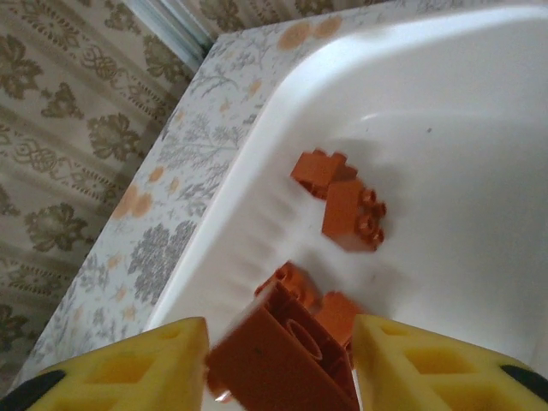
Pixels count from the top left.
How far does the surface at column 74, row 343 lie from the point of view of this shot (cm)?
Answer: 32.7 cm.
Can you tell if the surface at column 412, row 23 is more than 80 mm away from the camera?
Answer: Yes.
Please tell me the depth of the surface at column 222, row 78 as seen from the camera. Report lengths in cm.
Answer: 39.2 cm.
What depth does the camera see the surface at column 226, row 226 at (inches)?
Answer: 7.9 in.
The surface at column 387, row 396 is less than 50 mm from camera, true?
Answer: No.
